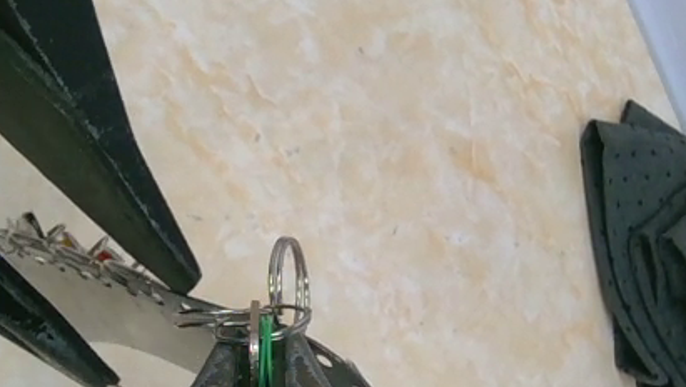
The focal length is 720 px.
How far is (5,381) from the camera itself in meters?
0.358

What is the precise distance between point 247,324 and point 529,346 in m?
0.445

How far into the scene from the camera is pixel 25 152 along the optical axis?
0.496ft

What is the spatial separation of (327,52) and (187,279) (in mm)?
370

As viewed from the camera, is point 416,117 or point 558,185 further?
point 558,185

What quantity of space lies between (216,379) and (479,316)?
0.443m

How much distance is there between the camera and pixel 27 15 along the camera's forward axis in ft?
0.362

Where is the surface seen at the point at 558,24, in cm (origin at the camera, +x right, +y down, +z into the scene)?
(18.1, -14.2, 63.7)

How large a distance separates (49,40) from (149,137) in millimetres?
319

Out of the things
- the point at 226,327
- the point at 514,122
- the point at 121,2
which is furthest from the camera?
the point at 514,122

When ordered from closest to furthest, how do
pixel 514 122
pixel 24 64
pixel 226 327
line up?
pixel 24 64 → pixel 226 327 → pixel 514 122

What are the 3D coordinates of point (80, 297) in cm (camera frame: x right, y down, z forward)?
(-6.6, 2.6, 17.6)

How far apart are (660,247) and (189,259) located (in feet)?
1.718

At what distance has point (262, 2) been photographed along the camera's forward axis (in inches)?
19.24

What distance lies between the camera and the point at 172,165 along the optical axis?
43.1 centimetres

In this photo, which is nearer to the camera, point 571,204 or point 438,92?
point 438,92

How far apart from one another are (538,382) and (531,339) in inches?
1.27

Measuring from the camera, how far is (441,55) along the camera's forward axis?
560 millimetres

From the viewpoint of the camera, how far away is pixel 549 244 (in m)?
0.578

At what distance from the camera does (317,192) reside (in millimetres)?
479

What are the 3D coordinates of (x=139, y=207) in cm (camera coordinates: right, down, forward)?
(-4.0, 0.3, 14.0)

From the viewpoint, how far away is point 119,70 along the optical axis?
0.426 metres

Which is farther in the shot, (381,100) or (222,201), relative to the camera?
(381,100)
